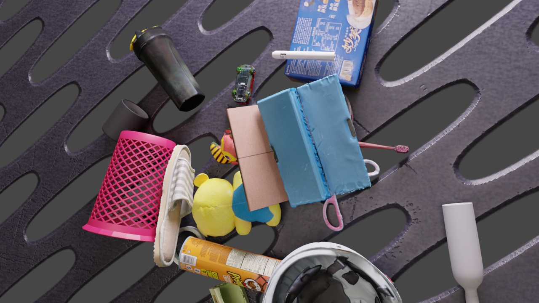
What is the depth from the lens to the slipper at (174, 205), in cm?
85.7
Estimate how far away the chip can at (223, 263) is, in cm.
83.2
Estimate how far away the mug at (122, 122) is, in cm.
96.9
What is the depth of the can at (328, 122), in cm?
81.1
